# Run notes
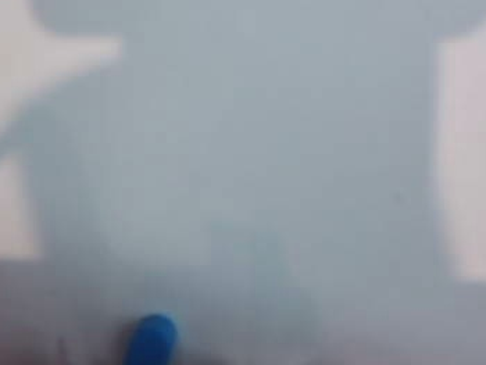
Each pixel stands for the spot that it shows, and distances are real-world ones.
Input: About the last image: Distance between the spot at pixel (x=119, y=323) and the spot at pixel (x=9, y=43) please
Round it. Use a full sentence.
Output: A straight line from the spot at pixel (x=119, y=323) to the spot at pixel (x=9, y=43) would be 0.05 m long.
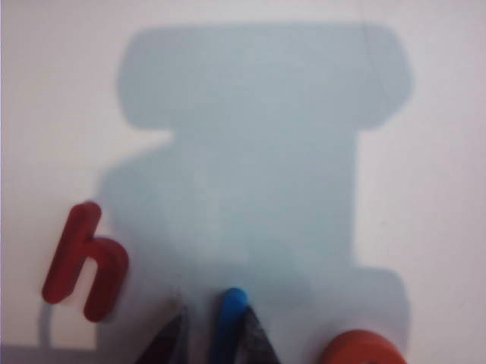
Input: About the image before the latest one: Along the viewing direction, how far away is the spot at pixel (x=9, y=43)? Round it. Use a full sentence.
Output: Relative to the camera, the spot at pixel (x=9, y=43) sits at a depth of 0.11 m.
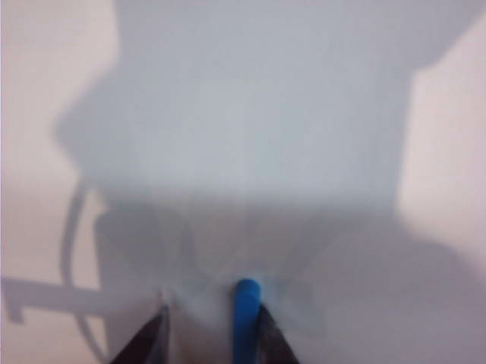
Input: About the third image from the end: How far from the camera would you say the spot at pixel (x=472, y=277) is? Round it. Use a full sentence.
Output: The camera is separated from the spot at pixel (x=472, y=277) by 0.11 m.
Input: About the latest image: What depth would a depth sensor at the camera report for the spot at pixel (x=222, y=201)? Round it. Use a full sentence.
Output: Along the camera's viewing axis, the spot at pixel (x=222, y=201) is 0.08 m out.
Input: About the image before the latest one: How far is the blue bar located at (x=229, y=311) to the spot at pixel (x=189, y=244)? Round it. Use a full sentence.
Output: Measured in 3D, the distance from the blue bar located at (x=229, y=311) to the spot at pixel (x=189, y=244) is 0.02 m.
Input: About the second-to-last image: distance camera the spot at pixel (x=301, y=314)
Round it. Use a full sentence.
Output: Judging by eye, the spot at pixel (x=301, y=314) is 0.09 m from the camera.
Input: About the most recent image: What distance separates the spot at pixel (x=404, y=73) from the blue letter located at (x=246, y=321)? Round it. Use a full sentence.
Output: The distance separating the spot at pixel (x=404, y=73) and the blue letter located at (x=246, y=321) is roughly 0.07 m.
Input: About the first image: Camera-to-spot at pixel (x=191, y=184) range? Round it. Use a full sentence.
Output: The depth of the spot at pixel (x=191, y=184) is 0.11 m.
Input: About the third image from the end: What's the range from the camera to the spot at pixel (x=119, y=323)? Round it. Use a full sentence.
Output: Measured from the camera, the spot at pixel (x=119, y=323) is 0.11 m away.
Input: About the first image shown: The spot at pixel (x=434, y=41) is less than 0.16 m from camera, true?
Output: Yes
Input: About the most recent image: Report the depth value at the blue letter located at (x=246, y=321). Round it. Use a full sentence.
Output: The distance from the camera to the blue letter located at (x=246, y=321) is 0.09 m.
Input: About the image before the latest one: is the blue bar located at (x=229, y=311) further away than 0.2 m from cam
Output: No
